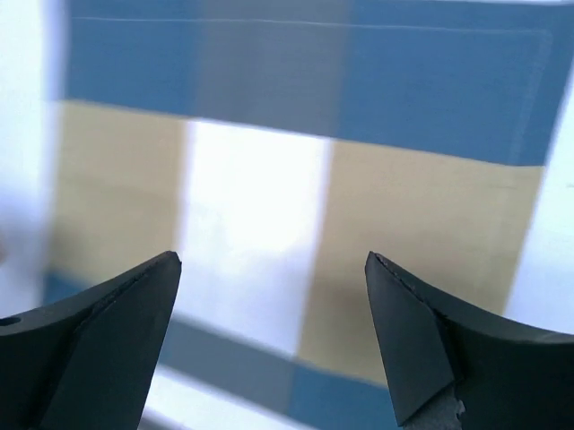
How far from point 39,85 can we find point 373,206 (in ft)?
1.411

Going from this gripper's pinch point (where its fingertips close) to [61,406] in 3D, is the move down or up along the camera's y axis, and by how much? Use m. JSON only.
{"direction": "down", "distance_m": 0.022}

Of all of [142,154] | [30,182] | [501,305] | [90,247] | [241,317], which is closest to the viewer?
[501,305]

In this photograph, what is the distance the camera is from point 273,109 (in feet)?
1.064

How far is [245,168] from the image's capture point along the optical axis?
0.337 metres

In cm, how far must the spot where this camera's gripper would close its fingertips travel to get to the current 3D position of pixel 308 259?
17.2

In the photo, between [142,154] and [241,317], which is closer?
[241,317]

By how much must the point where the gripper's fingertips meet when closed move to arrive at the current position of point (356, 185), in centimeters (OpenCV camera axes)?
(6.6, -4.6, 15.2)

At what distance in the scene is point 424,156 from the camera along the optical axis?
11.09 inches

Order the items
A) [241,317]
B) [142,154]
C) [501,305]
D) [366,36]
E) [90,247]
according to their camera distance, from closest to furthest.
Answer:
[501,305], [366,36], [241,317], [142,154], [90,247]

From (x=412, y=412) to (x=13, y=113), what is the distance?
0.558 meters

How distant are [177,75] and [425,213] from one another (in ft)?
0.910

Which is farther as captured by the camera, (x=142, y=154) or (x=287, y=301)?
(x=142, y=154)

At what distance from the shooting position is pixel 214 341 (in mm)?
361

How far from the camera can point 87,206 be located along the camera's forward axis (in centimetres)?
41.2

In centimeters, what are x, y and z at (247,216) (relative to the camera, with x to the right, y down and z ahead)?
(-3.8, -0.4, 33.8)

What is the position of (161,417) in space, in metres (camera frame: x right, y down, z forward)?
(-0.143, 0.224, 0.396)

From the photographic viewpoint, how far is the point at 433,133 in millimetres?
279

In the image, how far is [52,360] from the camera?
6.8 cm

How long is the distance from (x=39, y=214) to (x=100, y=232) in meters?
0.109

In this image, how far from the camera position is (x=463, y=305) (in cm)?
8.9

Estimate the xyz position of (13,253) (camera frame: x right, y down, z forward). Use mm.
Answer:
(-368, 44, 466)

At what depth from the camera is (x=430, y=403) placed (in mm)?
84

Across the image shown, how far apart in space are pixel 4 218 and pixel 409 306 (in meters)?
0.556

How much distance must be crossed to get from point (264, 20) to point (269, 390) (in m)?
0.353

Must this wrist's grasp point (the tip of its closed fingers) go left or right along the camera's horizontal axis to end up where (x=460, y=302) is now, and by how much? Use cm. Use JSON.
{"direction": "right", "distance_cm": 5.2}
